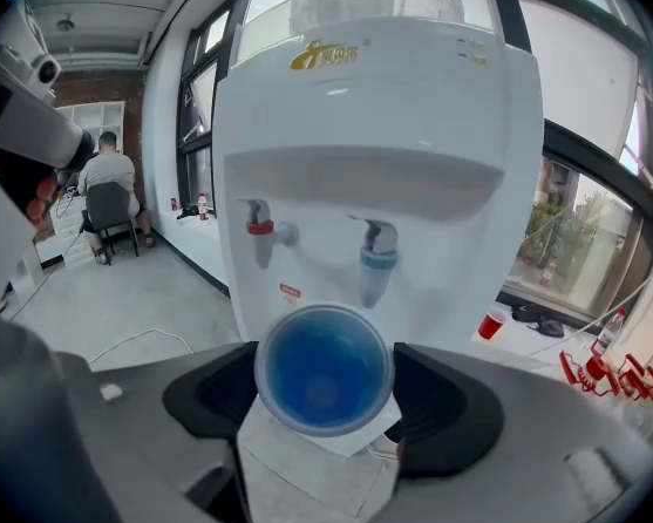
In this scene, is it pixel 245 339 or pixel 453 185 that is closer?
pixel 453 185

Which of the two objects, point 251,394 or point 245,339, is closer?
point 251,394

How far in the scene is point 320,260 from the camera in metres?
0.187

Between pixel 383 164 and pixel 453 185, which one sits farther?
pixel 383 164

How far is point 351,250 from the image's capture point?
6.55 inches

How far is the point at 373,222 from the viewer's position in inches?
5.71

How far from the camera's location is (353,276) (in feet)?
0.574

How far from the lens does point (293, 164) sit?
5.81 inches

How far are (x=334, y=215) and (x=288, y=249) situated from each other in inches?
2.81

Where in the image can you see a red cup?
(492, 324)

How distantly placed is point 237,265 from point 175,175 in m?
2.157

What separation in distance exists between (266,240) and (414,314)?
0.508 feet

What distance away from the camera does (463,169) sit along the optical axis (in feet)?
0.263

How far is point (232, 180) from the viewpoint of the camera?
0.559 ft

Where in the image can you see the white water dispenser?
[372,133]

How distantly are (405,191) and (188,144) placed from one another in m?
2.147

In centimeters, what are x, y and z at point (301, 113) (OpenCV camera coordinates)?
(-1.7, -10.5, 10.2)

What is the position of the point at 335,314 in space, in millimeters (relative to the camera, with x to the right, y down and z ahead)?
(5, 29, 93)

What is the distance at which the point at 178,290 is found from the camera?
1.037m
